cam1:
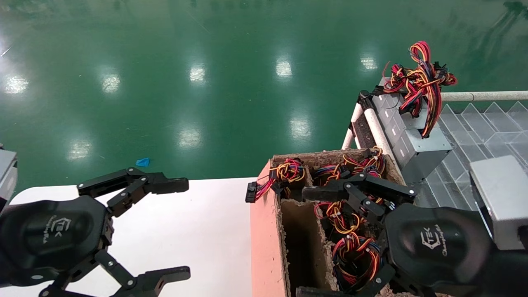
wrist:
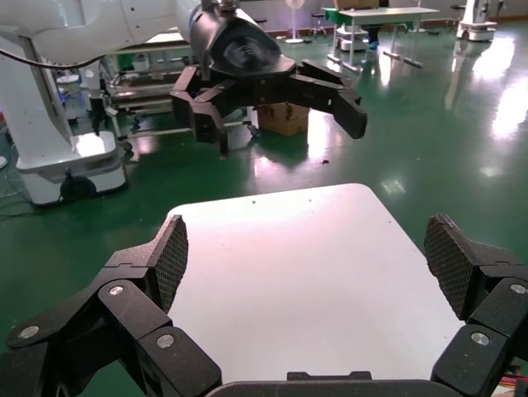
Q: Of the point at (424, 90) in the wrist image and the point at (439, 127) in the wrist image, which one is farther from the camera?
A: the point at (424, 90) in the wrist image
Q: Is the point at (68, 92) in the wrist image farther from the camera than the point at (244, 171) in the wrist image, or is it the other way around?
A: the point at (68, 92) in the wrist image
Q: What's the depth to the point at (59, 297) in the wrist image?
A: 1.72 m
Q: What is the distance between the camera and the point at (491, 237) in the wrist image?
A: 1.92 m
